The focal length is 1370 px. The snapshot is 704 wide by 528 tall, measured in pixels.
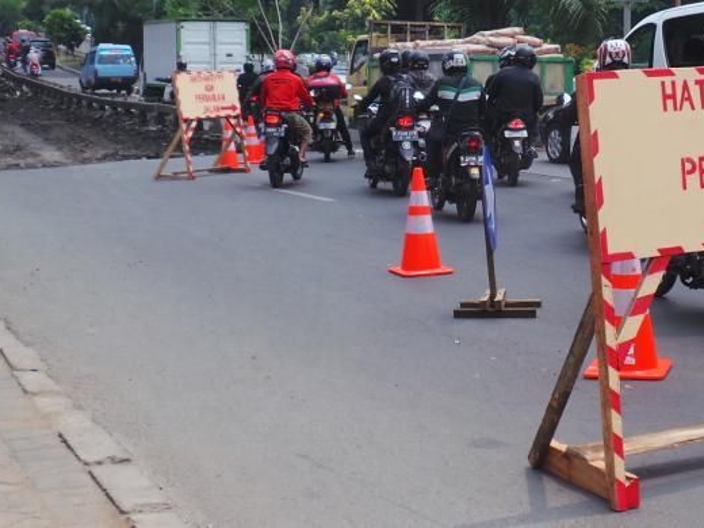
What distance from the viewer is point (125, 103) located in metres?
31.9

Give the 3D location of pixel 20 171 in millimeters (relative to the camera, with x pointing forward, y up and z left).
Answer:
(21832, 1460, 5208)

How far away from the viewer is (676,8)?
46.3 feet

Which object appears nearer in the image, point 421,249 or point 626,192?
point 626,192

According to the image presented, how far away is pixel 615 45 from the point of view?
37.5 feet

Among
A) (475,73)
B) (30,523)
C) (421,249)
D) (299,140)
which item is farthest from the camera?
(475,73)

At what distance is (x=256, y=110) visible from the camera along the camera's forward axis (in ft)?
80.3

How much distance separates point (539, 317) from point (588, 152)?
4.07 meters

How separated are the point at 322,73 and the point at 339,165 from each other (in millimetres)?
1712

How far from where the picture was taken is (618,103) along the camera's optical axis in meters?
5.25

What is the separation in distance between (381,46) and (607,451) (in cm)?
2584

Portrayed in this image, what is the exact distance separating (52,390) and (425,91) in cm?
1034

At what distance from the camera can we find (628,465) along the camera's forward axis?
226 inches

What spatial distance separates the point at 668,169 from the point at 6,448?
3060mm

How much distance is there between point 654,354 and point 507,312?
6.28 feet

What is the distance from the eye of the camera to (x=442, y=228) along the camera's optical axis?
14.0 m

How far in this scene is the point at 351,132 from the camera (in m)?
29.5

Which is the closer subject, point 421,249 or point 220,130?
point 421,249

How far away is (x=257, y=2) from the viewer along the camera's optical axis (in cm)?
5249

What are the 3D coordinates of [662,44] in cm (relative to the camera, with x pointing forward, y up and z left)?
(1442, 233, -329)

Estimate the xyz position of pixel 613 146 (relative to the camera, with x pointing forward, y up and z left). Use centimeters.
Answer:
(525, 45, -101)

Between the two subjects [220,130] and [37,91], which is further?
[37,91]

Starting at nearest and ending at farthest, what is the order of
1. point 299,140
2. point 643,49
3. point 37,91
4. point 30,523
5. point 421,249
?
point 30,523
point 421,249
point 643,49
point 299,140
point 37,91
